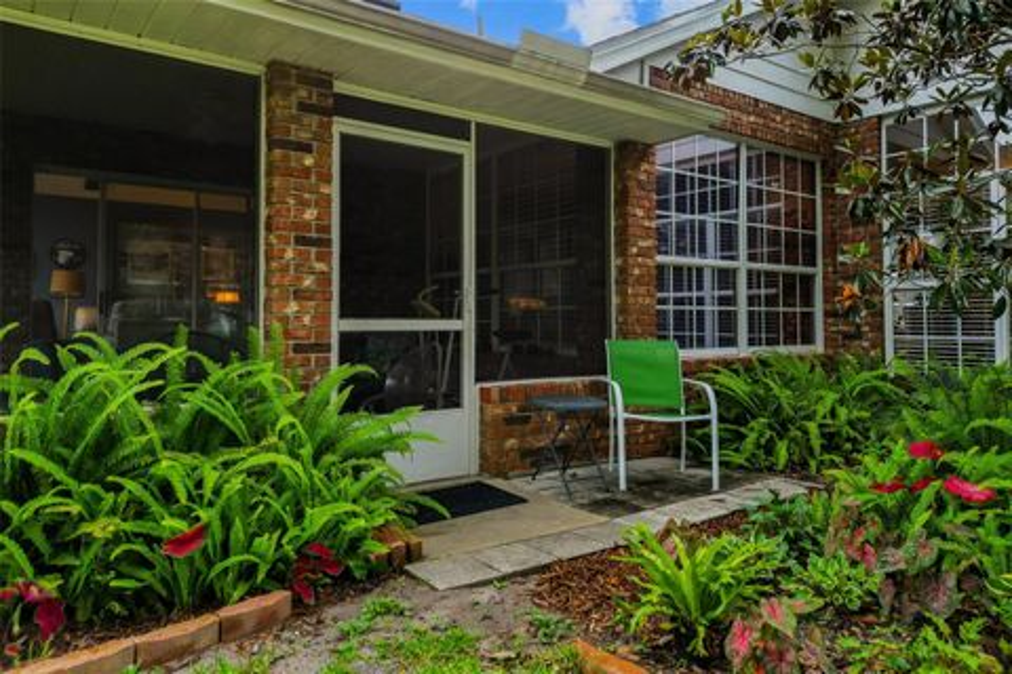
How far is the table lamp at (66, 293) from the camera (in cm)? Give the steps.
Edges: (68, 268), (63, 338)
Real size ~ 33.4 cm
Size in pixels = sqrt((68 - 63)**2 + (338 - 268)**2) = 70 px
Focal length ~ 680 px
Distance from the camera = focal length * real size / size in pixels = 680 * 33.4 / 70 = 324.5 cm
